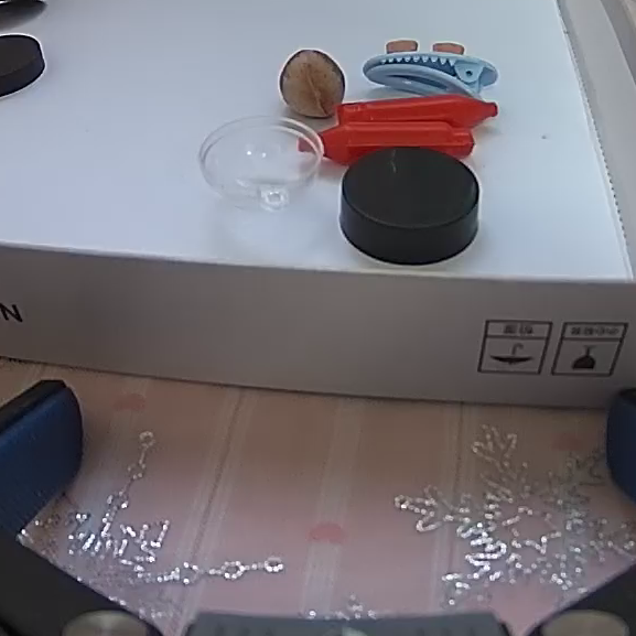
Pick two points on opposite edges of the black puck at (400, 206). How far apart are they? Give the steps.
Real size ≈ 3.2 cm
Edges: (341, 206), (477, 206)
Size in pixels = 477 - 341 = 136 px
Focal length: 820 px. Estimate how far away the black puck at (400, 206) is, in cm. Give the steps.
Distance from the camera = focal length * real size / size in pixels = 820 * 3.2 / 136 = 19.3 cm
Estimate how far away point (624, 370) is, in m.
0.15
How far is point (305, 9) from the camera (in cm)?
29.8
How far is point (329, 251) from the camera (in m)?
0.20
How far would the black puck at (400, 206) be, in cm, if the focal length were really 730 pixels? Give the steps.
Distance from the camera = focal length * real size / size in pixels = 730 * 3.2 / 136 = 17.2 cm
